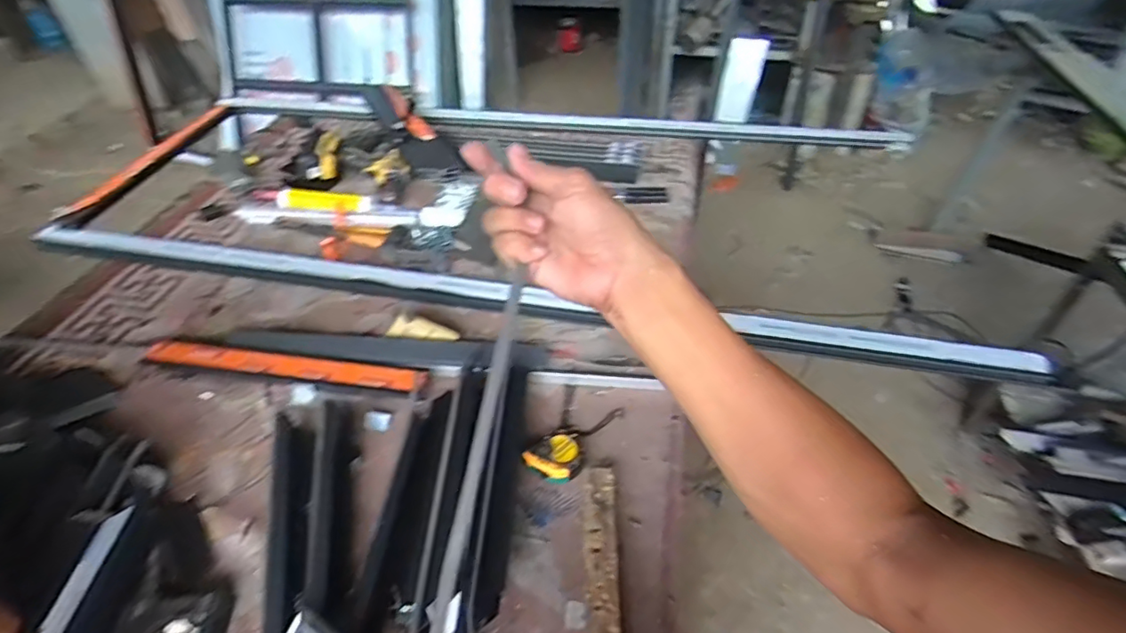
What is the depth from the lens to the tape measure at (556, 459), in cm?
81.8
